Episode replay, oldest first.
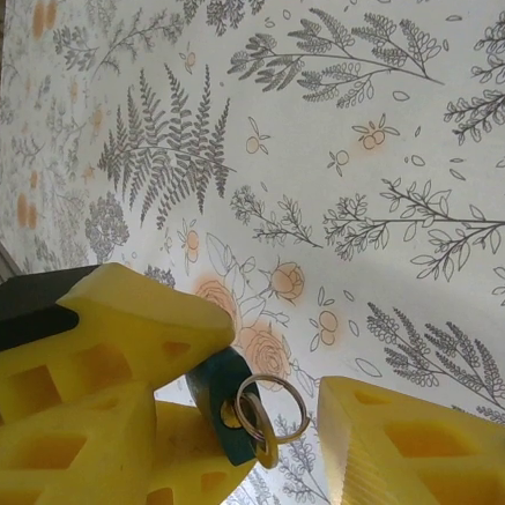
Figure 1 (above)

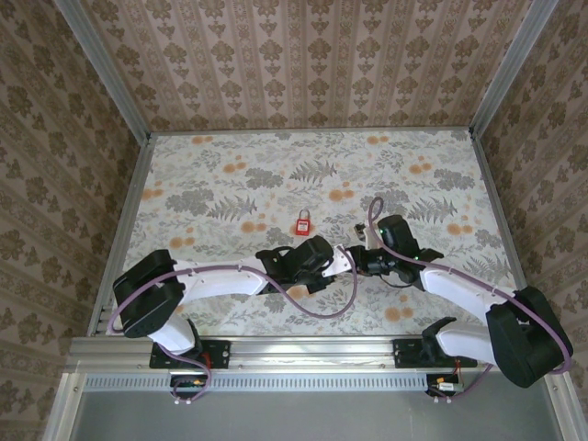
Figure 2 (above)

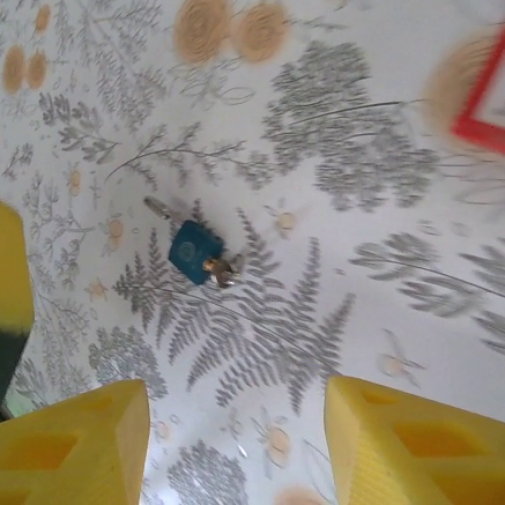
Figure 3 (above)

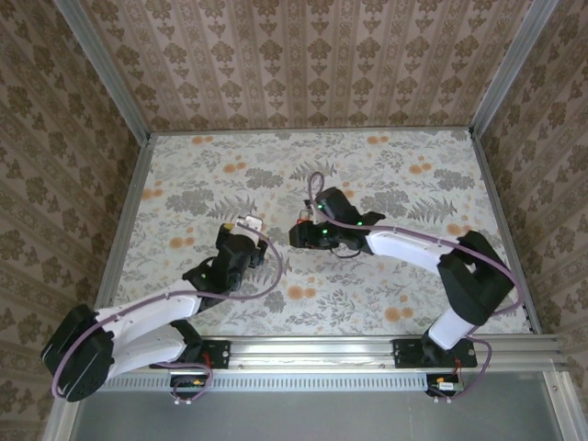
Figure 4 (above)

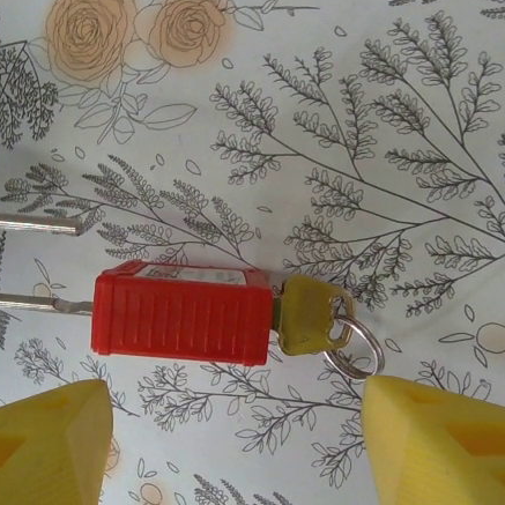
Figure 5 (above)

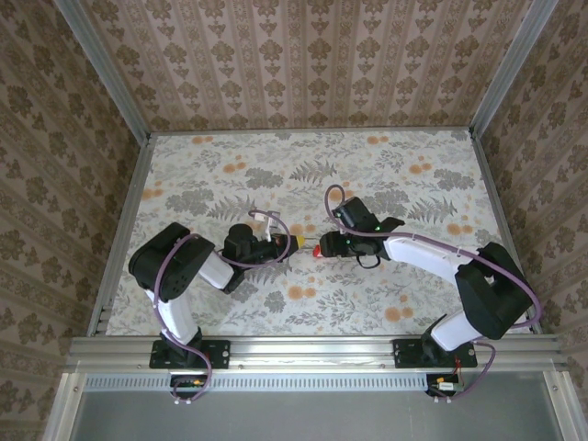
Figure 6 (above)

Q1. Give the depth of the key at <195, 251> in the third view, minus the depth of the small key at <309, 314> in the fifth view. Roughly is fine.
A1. 4 inches.

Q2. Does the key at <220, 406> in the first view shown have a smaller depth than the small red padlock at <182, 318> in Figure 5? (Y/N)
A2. Y.

